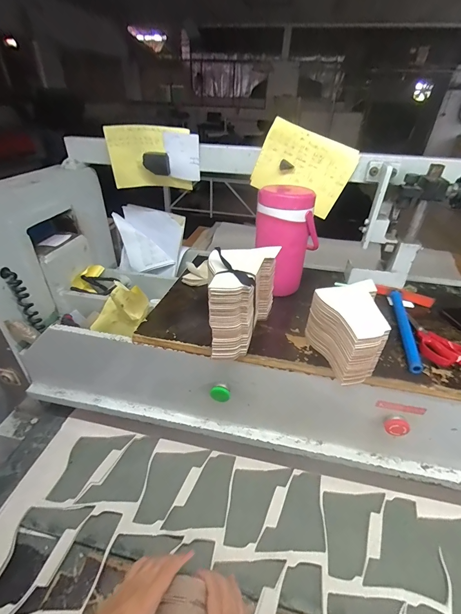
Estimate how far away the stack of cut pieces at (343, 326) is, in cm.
53.0
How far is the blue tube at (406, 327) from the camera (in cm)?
61.4
